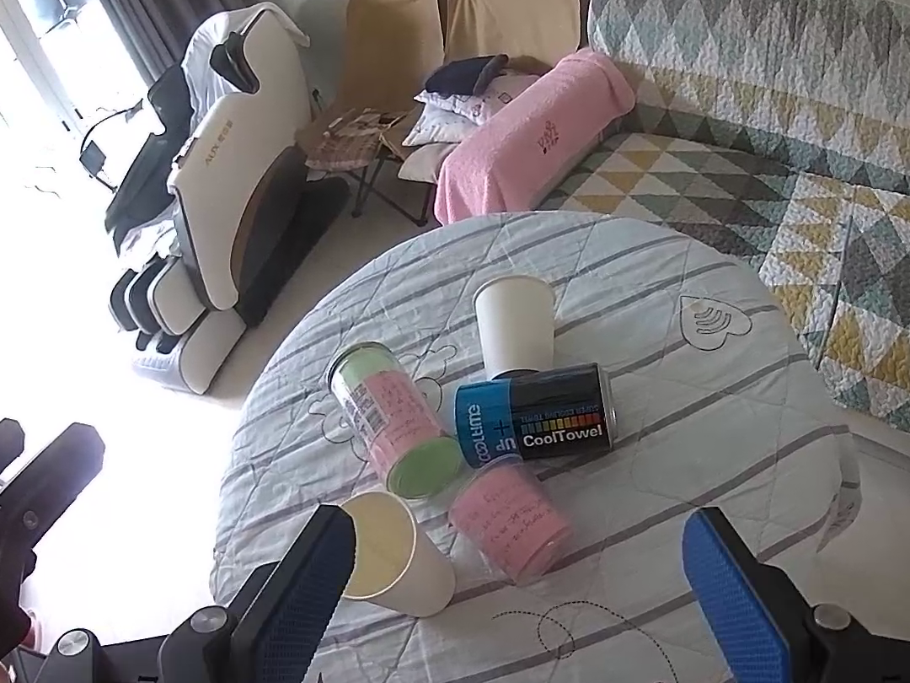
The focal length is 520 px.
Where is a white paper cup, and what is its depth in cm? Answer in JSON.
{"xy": [514, 307], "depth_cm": 41.9}
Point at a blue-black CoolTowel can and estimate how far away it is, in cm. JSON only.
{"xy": [556, 413], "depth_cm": 35.5}
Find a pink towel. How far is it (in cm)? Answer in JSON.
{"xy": [527, 147], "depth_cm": 103.1}
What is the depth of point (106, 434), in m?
1.70
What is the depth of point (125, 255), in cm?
158.5
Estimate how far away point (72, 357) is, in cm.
203.9
